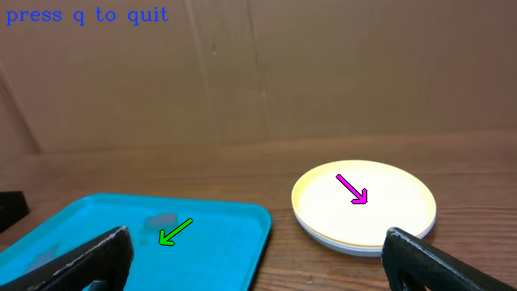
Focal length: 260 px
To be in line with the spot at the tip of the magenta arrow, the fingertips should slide 0.157 m to the right.
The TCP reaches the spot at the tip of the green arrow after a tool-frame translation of 0.141 m to the left, 0.222 m down and 0.220 m forward.
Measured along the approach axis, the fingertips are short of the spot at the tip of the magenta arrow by 0.242 m.
